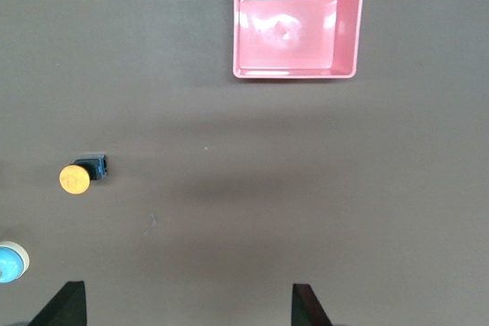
- Is the 2 cm finger gap wide enough to fit the yellow button? Reply YES or NO.
- NO
- Compared to the yellow button, does the pink box at (297, 27) lie to the left or the right in this wrist-camera image?
- right
- If the robot picked up the pink box at (297, 27), which way would it have to carry it in the image to reach the yellow button, down or up?
- down
